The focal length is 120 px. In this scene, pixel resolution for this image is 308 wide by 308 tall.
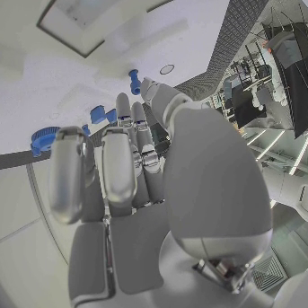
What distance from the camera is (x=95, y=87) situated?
13.1cm

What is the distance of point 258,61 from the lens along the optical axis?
151.2cm

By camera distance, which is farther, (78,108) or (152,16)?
(78,108)

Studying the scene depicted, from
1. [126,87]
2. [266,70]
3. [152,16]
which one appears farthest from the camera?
[266,70]

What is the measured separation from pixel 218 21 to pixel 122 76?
0.422ft

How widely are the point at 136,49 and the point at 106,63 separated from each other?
0.107 ft

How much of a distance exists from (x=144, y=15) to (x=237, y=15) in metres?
0.123

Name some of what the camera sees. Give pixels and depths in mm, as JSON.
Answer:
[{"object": "small peg", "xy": [135, 81], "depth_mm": 126}]

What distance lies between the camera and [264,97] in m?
1.531

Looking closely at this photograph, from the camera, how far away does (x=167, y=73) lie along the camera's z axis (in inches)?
6.67

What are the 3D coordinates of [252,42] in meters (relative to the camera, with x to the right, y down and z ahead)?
(1.677, -1.516, 1.240)

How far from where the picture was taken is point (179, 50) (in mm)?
124

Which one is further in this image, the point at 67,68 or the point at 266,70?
the point at 266,70

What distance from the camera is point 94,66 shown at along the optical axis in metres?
0.100

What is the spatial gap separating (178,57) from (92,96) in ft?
0.408

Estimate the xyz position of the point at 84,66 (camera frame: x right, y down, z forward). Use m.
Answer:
(-0.070, -0.063, 0.093)

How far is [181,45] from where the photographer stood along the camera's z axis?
0.115 metres

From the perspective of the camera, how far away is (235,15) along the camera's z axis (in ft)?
0.271
